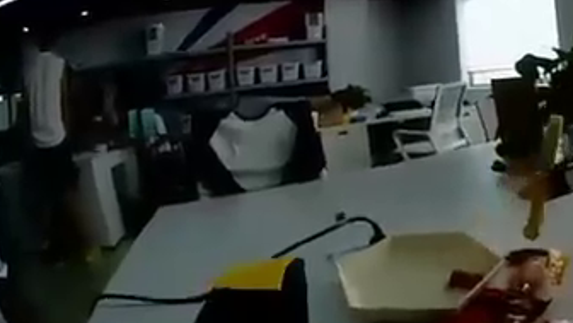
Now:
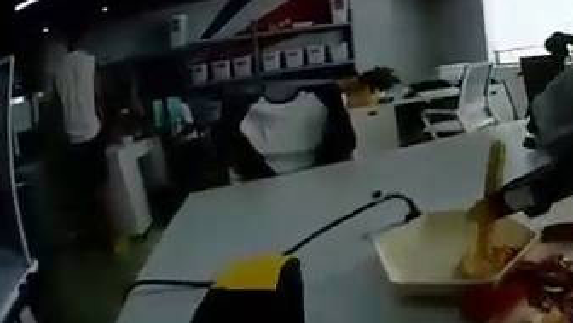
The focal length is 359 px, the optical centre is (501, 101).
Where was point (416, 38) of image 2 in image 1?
[390, 57]
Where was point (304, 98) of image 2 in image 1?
[274, 115]
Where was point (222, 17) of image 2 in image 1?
[199, 29]
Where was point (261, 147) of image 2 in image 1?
[230, 164]
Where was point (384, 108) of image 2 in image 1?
[356, 127]
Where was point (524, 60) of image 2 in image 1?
[495, 82]
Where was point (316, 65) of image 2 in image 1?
[289, 82]
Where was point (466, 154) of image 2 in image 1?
[439, 175]
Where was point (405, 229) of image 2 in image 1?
[368, 253]
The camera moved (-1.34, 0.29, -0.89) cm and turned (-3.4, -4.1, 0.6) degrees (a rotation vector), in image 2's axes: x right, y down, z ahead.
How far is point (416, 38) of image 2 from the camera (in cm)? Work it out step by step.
In image 1: (390, 57)
Lens distortion: small
Corrected for the turn = (390, 57) rotated by (3.4, 4.1, -0.6) degrees = (416, 37)
Disparity in y = 37 - 38 = -1 px, too small to triangulate
Depth ≈ 509.8 cm
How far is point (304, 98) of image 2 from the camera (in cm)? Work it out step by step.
In image 1: (274, 115)
Lens distortion: too large to triangulate
Depth ≈ 108.9 cm
